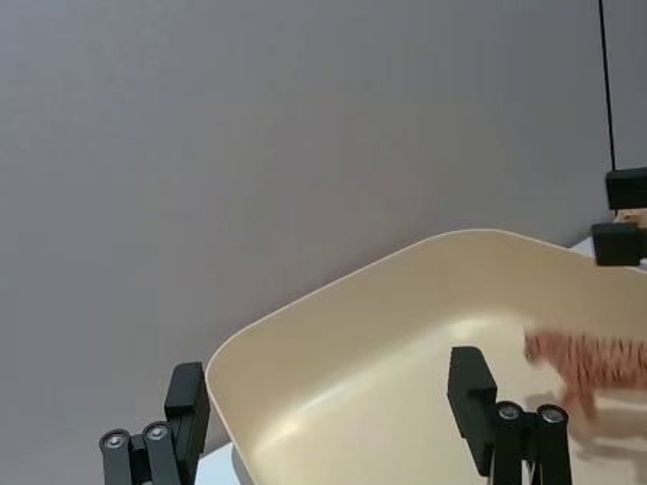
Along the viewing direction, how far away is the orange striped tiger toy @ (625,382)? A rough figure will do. 13 inches.
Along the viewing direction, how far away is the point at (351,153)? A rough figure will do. 16 inches.
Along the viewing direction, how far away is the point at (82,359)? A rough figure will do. 14 inches.
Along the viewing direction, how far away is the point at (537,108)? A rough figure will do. 20 inches.
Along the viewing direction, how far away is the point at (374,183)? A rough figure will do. 17 inches.
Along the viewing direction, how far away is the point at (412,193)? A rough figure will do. 18 inches.
